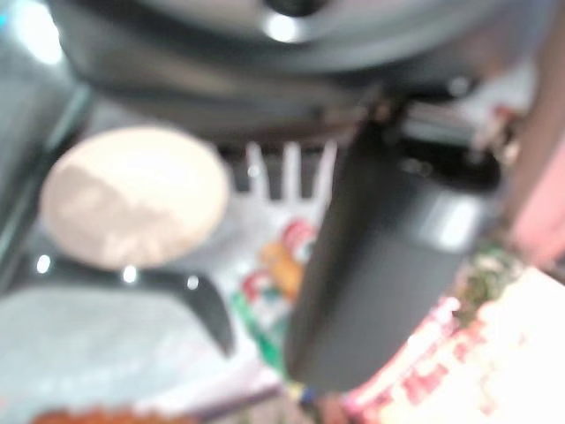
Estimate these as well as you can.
farther one between point (274, 187) and point (222, 111) - Point (274, 187).
point (310, 177) distance to camera - 14.0 cm.
closer to viewer point (231, 194) vs point (251, 136) - Point (251, 136).
point (399, 316) depth from viewpoint - 6.5 cm.
point (353, 374) camera range - 9.2 cm.
point-to-point distance point (222, 111)–point (251, 136) - 1.5 cm.
